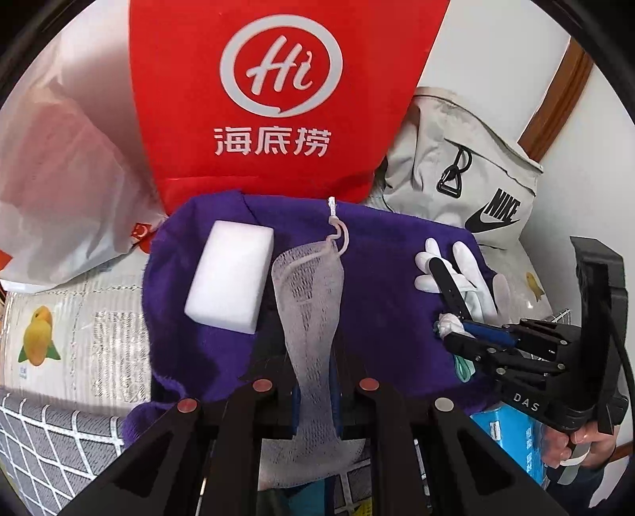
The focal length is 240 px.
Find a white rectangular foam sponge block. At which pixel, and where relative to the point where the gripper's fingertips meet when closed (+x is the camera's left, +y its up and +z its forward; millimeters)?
[229,276], offset (59, 34, 35)

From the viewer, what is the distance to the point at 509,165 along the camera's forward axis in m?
0.232

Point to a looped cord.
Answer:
(345,237)

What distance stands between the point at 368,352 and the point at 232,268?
12.8 cm

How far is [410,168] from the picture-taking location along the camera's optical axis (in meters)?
0.251

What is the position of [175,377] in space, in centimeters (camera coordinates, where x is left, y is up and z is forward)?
(8.5, -6.3, 12.3)

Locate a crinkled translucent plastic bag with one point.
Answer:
(59, 191)

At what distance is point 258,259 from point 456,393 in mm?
218

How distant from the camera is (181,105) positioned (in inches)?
5.03

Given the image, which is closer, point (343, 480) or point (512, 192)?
point (343, 480)

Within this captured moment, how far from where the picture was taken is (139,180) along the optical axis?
18.6cm

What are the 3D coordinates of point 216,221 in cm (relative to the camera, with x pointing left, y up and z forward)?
(7.9, 4.5, 18.5)

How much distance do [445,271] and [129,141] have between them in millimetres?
337

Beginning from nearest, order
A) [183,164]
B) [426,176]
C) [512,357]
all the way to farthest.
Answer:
[512,357] < [183,164] < [426,176]

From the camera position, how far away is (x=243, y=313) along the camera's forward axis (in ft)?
0.514

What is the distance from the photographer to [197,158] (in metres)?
0.174

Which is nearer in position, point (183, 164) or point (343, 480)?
point (343, 480)

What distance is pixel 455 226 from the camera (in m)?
0.267

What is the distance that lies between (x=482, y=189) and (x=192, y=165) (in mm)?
323

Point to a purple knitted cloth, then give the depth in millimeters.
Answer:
[380, 285], 231 millimeters

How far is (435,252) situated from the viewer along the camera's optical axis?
25.4cm
